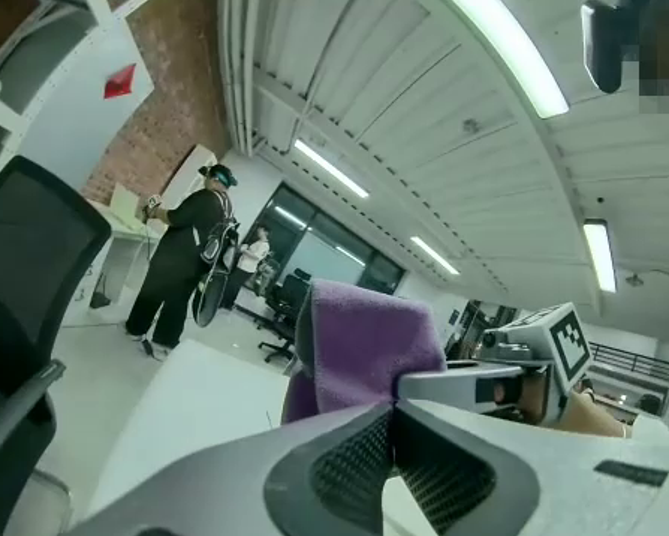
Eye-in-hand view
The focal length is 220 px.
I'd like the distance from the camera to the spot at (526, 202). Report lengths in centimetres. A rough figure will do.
about 190 centimetres
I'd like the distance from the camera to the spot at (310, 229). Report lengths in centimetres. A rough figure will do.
about 495 centimetres
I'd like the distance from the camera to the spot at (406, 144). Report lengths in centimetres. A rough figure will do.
about 241 centimetres
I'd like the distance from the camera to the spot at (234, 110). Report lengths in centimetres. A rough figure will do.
about 291 centimetres
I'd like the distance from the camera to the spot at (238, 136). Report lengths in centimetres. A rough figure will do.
about 367 centimetres
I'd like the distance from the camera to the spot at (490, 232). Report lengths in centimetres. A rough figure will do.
about 278 centimetres
